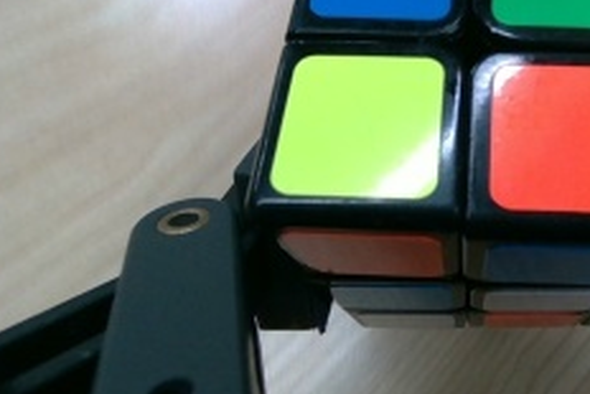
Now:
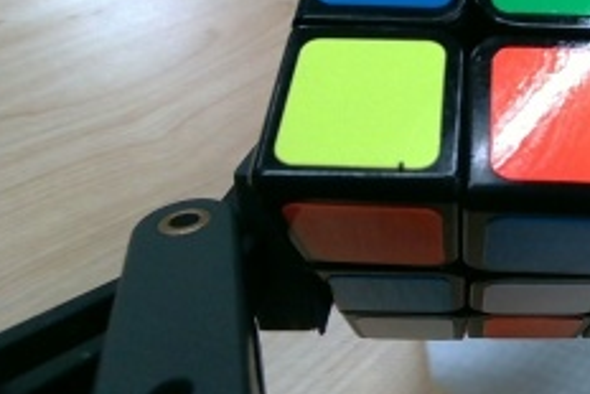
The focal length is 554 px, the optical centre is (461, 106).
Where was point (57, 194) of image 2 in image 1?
[7, 104]
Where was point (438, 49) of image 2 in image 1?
moved
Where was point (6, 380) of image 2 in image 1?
on the gripper
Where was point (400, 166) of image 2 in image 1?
moved
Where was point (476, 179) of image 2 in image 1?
moved
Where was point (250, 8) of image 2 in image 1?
out of view
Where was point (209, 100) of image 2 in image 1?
out of view
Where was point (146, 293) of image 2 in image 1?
on the gripper
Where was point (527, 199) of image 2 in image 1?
on the gripper
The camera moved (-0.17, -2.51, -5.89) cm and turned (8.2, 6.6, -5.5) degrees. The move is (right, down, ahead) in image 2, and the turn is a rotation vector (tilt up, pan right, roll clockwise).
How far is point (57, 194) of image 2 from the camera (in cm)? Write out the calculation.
Same point in image 1: (7, 104)
Lens distortion: too large to triangulate
Estimated depth ≈ 20.4 cm
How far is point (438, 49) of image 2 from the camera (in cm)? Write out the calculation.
Same point in image 1: it moved, so can't triangulate
Estimated depth ≈ 6.7 cm
